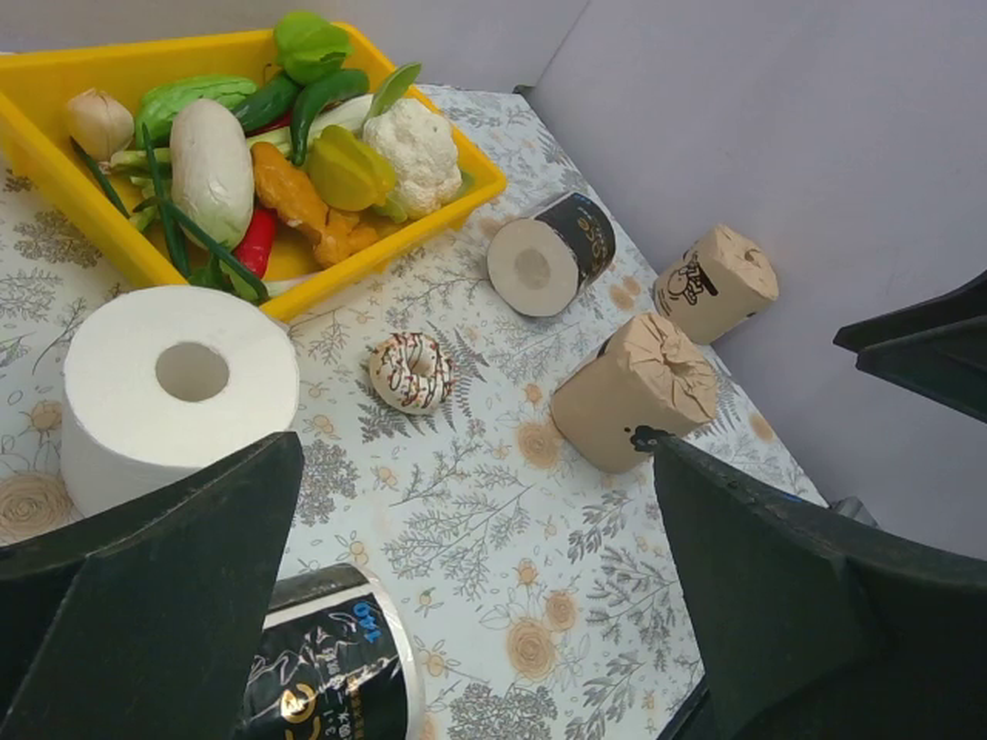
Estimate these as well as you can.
To end up at the tan-wrapped paper towel roll at <650, 384>, does the plain white paper towel roll at <179, 373> have to move farther from the camera or closer to it? Answer: Farther
Which way across the photo must the carried roll at <549, 253> be dragged so that it reaches the plain white paper towel roll at <179, 373>? Answer right or left. Answer: Left
Would the carried roll at <549, 253> turn out too wide for fingers spreading to 3.8 cm? Write 1 for yes and 0 for no. Answer: 1
In the picture, would the plain white paper towel roll at <179, 373> be moved right or left to get to the tan-wrapped paper towel roll at <650, 384>? Answer: Right
Relative to the photo, should the carried roll at <549, 253> be pushed down or up so it arrives at the plain white paper towel roll at <179, 373>? Answer: Down
Relative to the photo, should the carried roll at <549, 253> be pushed down or up so it arrives at the tan-wrapped paper towel roll at <650, 384>? Answer: Down
